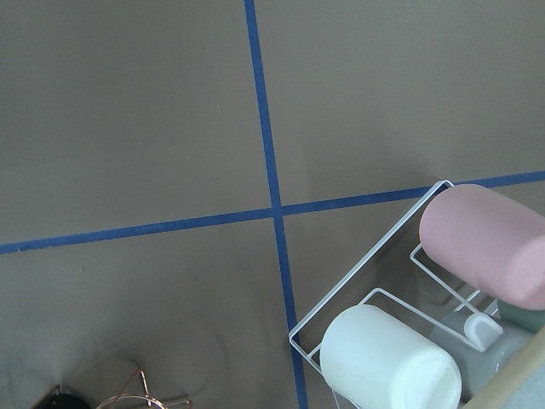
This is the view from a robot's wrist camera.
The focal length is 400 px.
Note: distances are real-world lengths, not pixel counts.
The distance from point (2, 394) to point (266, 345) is 11.0 inches.
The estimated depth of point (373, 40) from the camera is 16.0 inches.
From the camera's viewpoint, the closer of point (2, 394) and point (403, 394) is point (403, 394).
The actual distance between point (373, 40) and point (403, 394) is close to 12.9 inches.
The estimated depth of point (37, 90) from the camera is 15.9 inches.
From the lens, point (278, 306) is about 16.1 inches away.
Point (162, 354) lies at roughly 16.1 inches from the camera.
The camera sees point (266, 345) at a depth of 16.2 inches.
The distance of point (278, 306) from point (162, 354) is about 5.1 inches.
